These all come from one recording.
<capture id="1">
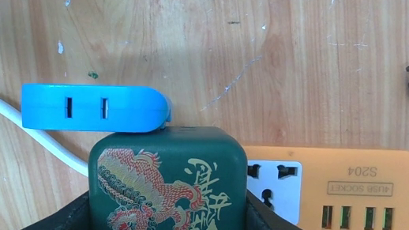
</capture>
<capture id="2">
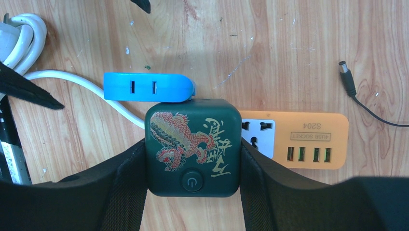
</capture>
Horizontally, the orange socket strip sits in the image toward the right.
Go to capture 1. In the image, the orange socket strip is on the right.
